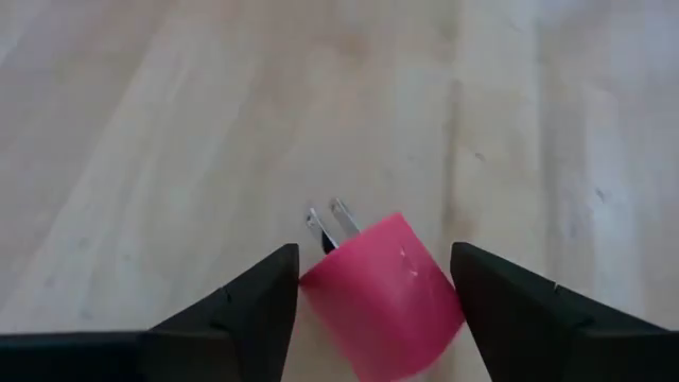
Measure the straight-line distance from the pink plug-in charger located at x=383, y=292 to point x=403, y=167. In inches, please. 2.5
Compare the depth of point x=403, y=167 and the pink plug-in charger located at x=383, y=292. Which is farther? point x=403, y=167
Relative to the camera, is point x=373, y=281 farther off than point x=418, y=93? nope
